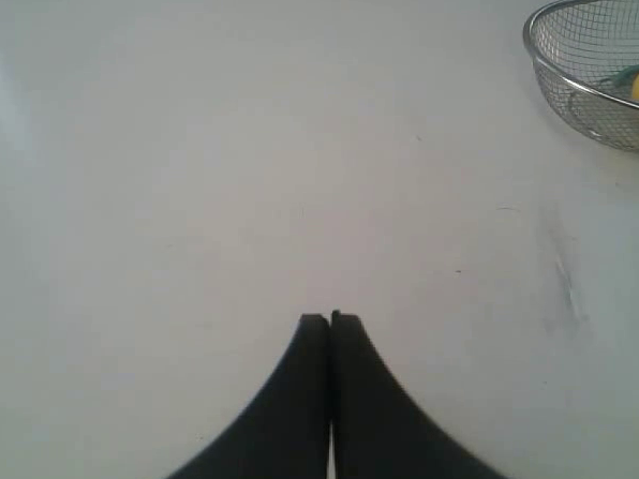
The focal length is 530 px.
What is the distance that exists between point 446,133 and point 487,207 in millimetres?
90

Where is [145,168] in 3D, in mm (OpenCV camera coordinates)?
(-124, -51, 377)

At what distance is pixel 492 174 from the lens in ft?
1.227

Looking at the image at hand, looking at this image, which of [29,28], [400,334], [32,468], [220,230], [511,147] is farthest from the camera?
[29,28]

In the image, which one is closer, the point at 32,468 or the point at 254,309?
the point at 32,468

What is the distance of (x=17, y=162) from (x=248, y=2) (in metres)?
0.352

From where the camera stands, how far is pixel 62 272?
0.305 meters

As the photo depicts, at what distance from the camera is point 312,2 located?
61.6cm

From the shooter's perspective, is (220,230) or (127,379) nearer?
(127,379)

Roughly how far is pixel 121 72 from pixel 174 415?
35.6 cm

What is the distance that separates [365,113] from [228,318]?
0.230m

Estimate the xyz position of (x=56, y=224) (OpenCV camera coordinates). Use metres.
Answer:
(-0.164, -0.010, 0.334)

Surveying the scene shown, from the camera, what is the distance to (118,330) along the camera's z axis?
276 millimetres

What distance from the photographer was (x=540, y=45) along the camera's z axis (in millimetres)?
426

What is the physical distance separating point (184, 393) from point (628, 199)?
0.998 ft

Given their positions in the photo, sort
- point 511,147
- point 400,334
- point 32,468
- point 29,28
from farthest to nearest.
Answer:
point 29,28
point 511,147
point 400,334
point 32,468

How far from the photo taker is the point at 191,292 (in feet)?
0.967

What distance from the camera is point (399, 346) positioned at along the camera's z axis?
269 mm

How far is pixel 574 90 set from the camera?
0.359 metres

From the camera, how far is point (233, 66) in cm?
49.6

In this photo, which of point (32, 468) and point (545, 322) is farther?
point (545, 322)

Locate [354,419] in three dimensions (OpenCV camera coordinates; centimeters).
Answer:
(0.5, 2.6, 7.9)

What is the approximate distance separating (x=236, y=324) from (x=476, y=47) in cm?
39.6
